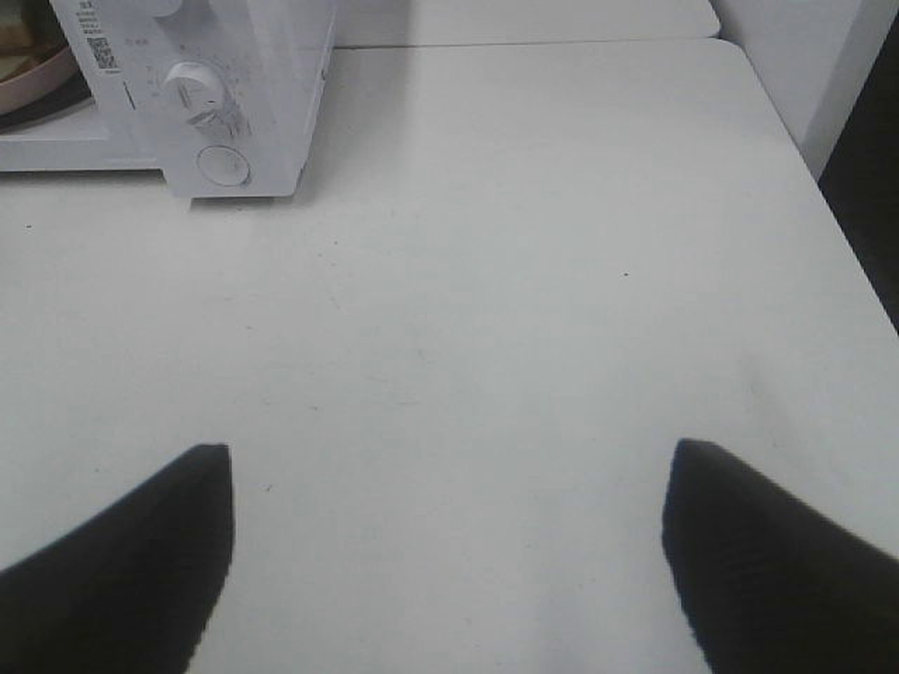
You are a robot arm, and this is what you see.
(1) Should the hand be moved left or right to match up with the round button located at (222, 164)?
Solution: left
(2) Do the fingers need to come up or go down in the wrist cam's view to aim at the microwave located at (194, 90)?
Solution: up
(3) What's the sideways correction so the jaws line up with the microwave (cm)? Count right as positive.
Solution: -15.2
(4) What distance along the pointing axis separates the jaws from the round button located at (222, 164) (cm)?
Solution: 40.8
